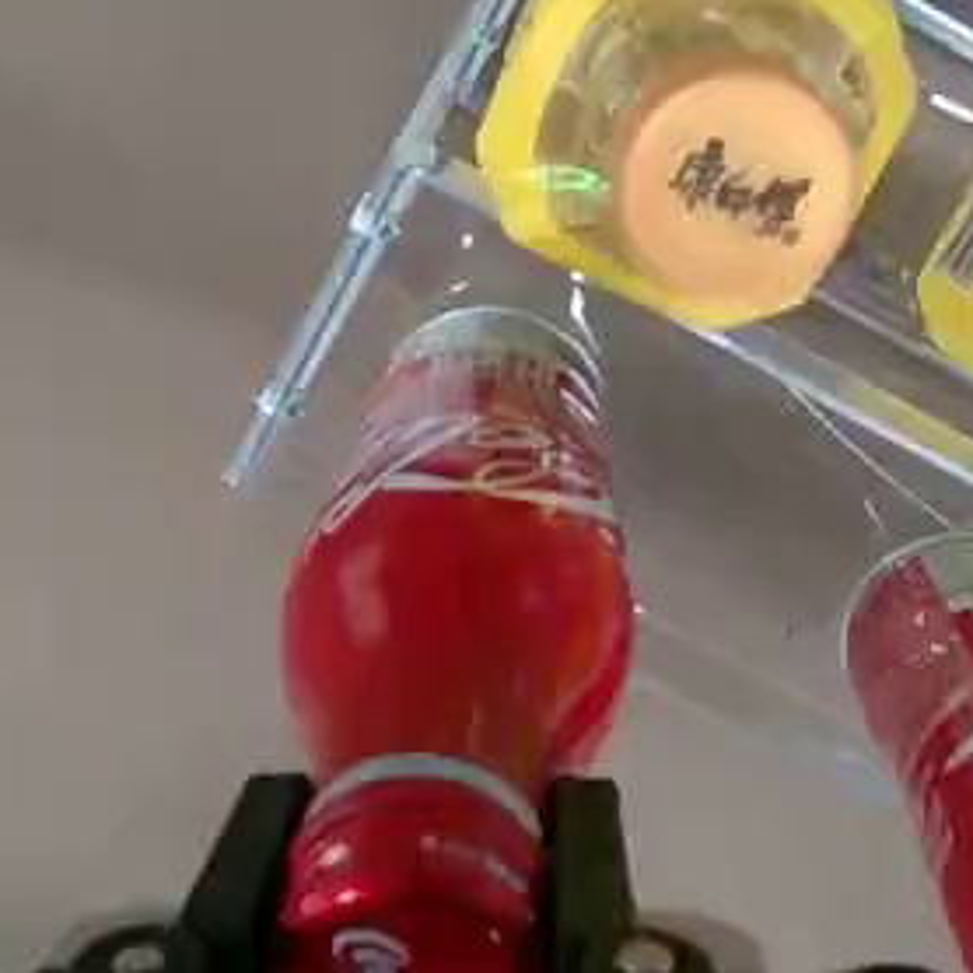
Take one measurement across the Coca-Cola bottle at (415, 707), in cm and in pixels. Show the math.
Actual size ≈ 4.1 cm
Edge pixels: (292, 704), (614, 713)
Apparent size = √((614 − 292)² + (713 − 704)²) = 322 px
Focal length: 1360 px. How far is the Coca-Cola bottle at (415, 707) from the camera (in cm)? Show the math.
Depth = focal length × actual size / apparent size = 1360 × 4.1 / 322 = 17.3 cm
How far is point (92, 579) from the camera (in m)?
0.532
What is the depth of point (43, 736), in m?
0.556
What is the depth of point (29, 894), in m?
0.582
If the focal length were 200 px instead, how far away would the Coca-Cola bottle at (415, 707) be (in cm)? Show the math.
Depth = focal length × actual size / apparent size = 200 × 4.1 / 322 = 2.5 cm
